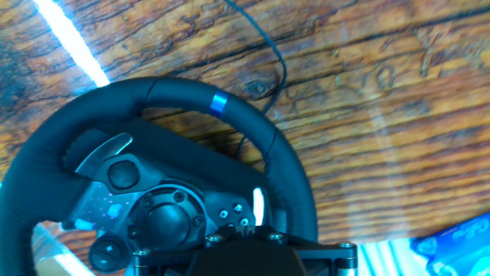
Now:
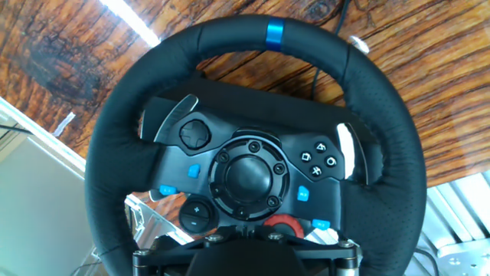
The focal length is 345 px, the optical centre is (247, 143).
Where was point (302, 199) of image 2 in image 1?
hidden
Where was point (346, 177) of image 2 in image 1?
hidden
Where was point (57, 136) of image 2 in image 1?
out of view
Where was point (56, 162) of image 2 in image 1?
out of view
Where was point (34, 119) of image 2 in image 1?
out of view
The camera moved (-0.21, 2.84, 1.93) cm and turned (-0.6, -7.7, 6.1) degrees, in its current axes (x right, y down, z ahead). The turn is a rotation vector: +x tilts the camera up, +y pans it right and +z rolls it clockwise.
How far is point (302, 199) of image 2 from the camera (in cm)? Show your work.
Same point in image 1: hidden, so can't triangulate
Depth ≈ 28.1 cm
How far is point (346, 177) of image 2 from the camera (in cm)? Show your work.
Same point in image 1: hidden, so can't triangulate
Depth ≈ 28.5 cm
